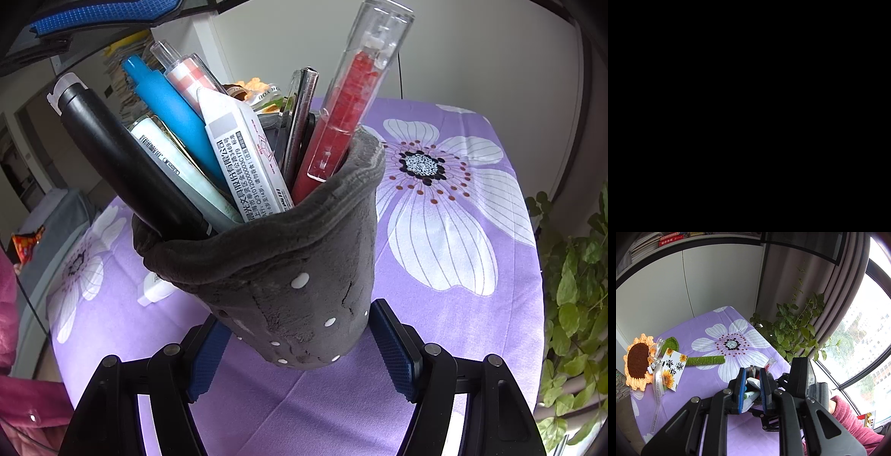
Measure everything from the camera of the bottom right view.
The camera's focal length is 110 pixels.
### Find the difference in distance from the camera, the spot at (718, 297) versus the spot at (689, 382). (in inches) Leave out the unit.
15

### From this vantage point, how far off is the spot at (701, 281)? (in inches) Leave out the unit.
18

### Give me the range from the camera to the spot at (674, 404). (in inches) Leave out the unit.
8

### Can you tell how far the spot at (724, 336) is from the camera? (in inches) Leave out the unit.
14

### nearer the camera? the spot at (757, 394) or the spot at (699, 374)
spot at (757, 394)

### What's the straight distance from the spot at (718, 297) over to the spot at (701, 281)? (in inches) Leave out the unit.
7

### Report the point-to-point distance between the spot at (699, 374) and the spot at (757, 394). (in inches) Leave out the unit.
8

